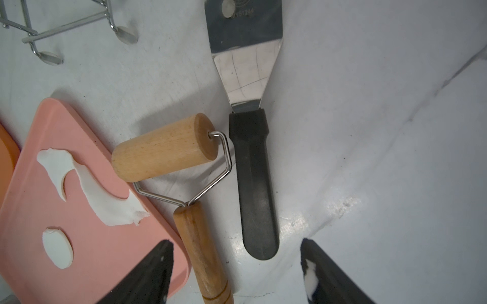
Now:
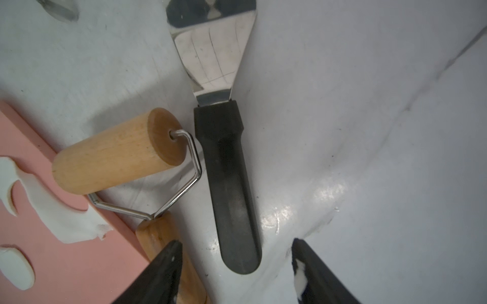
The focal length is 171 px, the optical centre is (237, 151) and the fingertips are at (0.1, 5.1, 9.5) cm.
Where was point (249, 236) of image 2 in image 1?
[270, 225]
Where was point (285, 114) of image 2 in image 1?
[304, 121]
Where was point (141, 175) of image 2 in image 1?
[183, 167]
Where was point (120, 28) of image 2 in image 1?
[170, 49]
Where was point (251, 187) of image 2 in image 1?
[272, 183]
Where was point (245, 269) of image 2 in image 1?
[264, 255]
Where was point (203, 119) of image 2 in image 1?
[236, 123]
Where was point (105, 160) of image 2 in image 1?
[157, 153]
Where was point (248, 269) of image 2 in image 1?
[267, 255]
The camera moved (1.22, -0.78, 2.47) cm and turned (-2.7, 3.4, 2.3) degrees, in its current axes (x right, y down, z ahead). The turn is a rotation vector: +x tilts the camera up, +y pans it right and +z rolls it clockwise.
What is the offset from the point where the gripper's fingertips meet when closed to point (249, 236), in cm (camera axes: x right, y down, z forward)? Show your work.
In image 1: (270, 225)
Lens distortion: small
Corrected for the turn = (270, 225) rotated by (2.7, -3.4, -2.3) degrees = (262, 214)
Parallax in y = 214 - 236 = -22 px
Pixels from centre = 214 - 151 = 63 px
Depth = (focal length * move down - pixels from centre * move ahead) / parallax = (171 * (-0.78) - 63 * 2.47) / (-22) = (-133.38 - 155.61) / (-22) = -288.99 / (-22) = 13.1 cm
Right of the camera ≈ 1.0 cm
Down from the camera ≈ 6.1 cm
Offset = (right, down, depth) - fingertips = (1.0, 6.1, 13.1) - (0.1, 5.1, 9.5) = (0.9, 1.0, 3.6) cm
Is that point where the fingertips would close? no
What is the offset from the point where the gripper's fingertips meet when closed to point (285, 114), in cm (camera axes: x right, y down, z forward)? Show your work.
In image 1: (304, 121)
Lens distortion: small
Corrected for the turn = (304, 121) rotated by (2.7, -3.4, -2.3) degrees = (292, 111)
Parallax in x = 292 - 285 = 7 px, too small to triangulate
Depth ≈ 11.8 cm
Right of the camera ≈ 3.3 cm
Down from the camera ≈ -2.4 cm
Offset = (right, down, depth) - fingertips = (3.3, -2.4, 11.8) - (0.1, 5.1, 9.5) = (3.2, -7.5, 2.3) cm
Is that point where the fingertips would close? no
